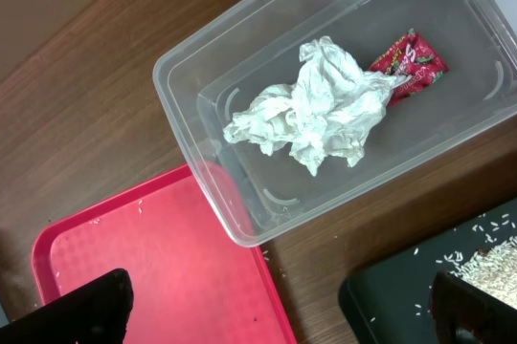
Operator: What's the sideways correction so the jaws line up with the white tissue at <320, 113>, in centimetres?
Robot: Right by 4 cm
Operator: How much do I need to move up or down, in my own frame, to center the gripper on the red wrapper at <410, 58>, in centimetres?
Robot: Up by 5 cm
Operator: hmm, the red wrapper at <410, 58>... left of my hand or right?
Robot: Right
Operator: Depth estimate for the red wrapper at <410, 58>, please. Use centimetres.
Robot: 31 cm
